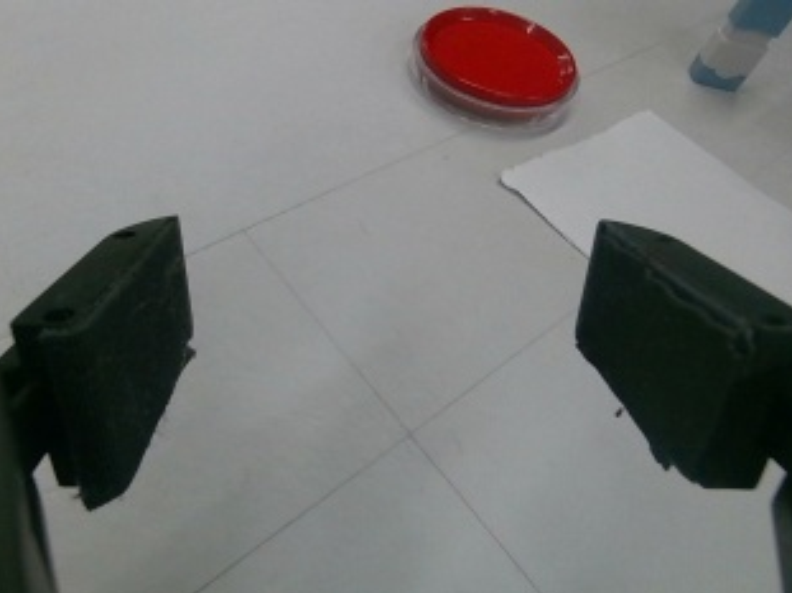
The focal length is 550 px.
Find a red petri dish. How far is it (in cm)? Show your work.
Location: (495, 62)
Edge pixels: (416, 45), (577, 85)
Span in pixels = √((577 - 416)² + (85 - 45)²) = 166 px
Actual span ≈ 7.7 cm
Distance = focal length × actual span / span in pixels = 550 × 7.7 / 166 = 25.5 cm
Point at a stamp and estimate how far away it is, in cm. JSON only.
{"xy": [742, 39], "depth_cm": 27.7}
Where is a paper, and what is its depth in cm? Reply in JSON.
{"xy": [688, 217], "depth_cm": 23.4}
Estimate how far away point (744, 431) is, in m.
0.072
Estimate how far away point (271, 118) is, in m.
0.234
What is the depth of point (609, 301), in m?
0.094
